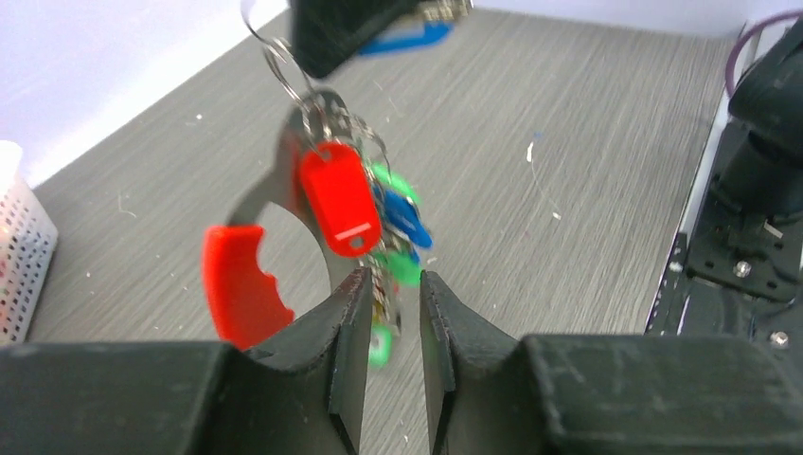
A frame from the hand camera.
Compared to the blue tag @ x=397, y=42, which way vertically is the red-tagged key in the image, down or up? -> Down
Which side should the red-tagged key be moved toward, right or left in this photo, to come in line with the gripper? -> Right
